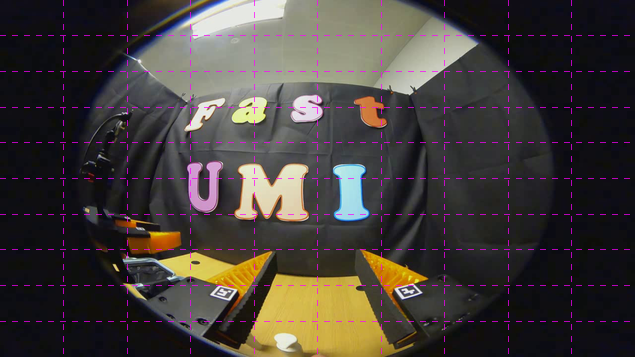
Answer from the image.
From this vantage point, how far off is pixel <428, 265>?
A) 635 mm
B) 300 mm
A
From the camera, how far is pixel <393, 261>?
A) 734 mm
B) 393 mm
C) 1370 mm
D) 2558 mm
A
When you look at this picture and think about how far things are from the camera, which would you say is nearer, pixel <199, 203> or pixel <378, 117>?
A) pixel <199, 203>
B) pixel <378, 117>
A
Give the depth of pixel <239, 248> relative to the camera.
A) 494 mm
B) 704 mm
B
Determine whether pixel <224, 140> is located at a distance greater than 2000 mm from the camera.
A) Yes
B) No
B
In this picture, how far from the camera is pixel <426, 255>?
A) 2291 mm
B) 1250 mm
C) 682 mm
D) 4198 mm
C
